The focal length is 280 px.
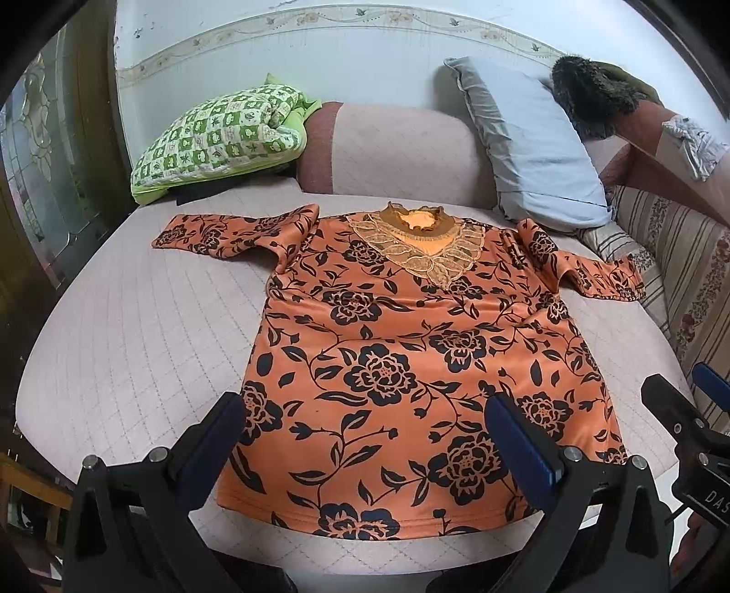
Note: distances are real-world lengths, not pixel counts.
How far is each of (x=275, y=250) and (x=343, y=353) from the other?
17.8 centimetres

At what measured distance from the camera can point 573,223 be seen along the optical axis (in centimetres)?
51.9

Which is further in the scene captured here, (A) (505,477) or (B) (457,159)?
(B) (457,159)

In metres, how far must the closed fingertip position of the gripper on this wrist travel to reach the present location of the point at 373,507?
0.150

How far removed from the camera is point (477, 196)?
2.099 feet

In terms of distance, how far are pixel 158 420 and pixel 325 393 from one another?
20.1cm

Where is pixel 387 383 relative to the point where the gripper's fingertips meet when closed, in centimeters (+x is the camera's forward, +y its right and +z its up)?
(15.7, 2.4, -4.0)

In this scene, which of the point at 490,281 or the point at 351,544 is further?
the point at 490,281

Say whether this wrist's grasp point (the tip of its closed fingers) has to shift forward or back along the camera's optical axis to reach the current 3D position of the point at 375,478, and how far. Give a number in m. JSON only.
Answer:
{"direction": "forward", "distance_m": 0.085}

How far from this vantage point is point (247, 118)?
0.447m

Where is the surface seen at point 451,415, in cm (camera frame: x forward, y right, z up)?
(26.5, 8.8, -10.6)

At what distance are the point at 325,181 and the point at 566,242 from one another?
63.9 cm

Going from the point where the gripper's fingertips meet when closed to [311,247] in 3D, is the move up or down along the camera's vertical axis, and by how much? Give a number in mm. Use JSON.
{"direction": "up", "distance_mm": 146}

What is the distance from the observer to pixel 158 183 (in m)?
0.513

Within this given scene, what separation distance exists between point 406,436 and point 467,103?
0.823 meters

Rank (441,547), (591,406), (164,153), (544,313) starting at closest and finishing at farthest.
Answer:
(441,547) → (591,406) → (544,313) → (164,153)

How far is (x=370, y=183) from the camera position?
647 millimetres

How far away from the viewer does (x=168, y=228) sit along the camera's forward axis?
0.496m

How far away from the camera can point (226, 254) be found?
42.0 cm

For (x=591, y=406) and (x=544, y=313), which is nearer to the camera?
(x=591, y=406)

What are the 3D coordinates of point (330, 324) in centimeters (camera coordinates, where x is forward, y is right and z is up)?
(34.7, -4.3, -1.5)

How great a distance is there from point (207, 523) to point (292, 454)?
0.118 meters

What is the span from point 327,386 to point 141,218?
0.706 meters

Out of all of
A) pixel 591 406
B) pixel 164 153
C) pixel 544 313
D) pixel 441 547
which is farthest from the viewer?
pixel 164 153

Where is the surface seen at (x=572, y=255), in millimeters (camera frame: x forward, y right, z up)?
(505, 477, 132)

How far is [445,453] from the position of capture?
0.235 metres

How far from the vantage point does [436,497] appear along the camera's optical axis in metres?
0.206
